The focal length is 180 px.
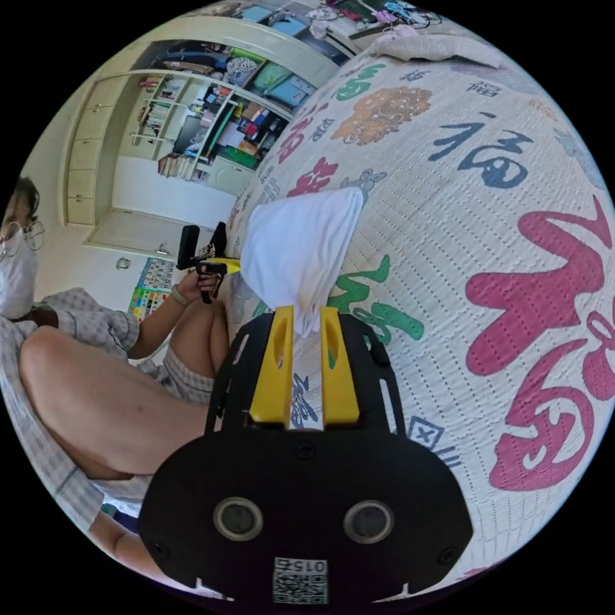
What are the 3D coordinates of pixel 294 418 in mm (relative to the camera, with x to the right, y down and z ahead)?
(-21, 150, 232)

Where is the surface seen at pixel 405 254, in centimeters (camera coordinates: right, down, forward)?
(7.9, -4.8, 13.2)

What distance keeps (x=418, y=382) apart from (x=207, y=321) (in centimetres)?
52.6

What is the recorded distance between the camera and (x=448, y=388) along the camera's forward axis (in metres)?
0.097

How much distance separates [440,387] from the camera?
0.101 meters

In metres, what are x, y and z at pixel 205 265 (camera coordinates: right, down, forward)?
(-0.242, -0.110, 0.371)

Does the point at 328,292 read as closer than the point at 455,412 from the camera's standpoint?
No

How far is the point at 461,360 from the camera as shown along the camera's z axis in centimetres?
9.3

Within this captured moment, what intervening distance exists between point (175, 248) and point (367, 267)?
273.5 cm

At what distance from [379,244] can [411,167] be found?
0.091m

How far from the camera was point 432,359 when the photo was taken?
0.359 ft

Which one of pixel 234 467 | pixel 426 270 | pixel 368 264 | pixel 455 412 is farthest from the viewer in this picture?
pixel 368 264

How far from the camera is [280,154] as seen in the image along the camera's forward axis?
0.403 m

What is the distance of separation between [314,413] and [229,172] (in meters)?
2.373

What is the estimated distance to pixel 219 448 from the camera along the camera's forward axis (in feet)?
0.140

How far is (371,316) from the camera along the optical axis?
0.152 m

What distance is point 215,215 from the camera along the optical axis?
2.460m

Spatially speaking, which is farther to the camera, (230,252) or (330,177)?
(230,252)

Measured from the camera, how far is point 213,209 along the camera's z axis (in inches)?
92.27

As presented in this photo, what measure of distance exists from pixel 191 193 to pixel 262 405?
121.54 inches

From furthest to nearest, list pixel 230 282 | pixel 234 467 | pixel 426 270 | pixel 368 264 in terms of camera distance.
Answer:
pixel 230 282
pixel 368 264
pixel 426 270
pixel 234 467

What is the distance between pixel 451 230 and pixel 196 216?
128.68 inches

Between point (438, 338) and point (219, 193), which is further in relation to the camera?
point (219, 193)
